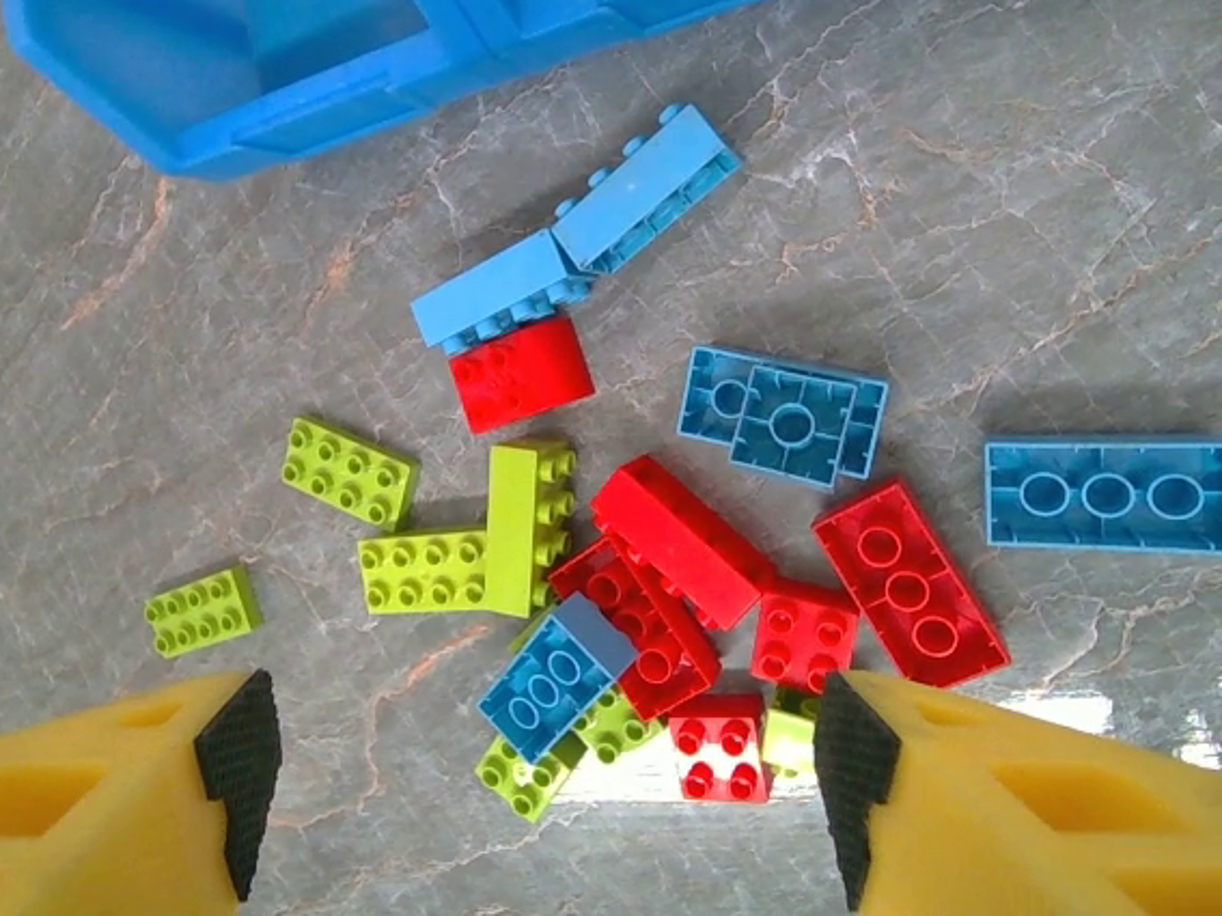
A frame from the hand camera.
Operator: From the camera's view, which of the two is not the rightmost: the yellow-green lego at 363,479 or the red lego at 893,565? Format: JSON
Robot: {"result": "the yellow-green lego"}
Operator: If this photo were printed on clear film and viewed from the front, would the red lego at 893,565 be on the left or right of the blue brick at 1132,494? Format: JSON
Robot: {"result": "left"}
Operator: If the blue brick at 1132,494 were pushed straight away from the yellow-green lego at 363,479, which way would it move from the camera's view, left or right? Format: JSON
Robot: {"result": "right"}
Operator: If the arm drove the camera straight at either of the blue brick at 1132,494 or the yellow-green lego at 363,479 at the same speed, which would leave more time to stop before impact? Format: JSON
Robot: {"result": "the yellow-green lego"}
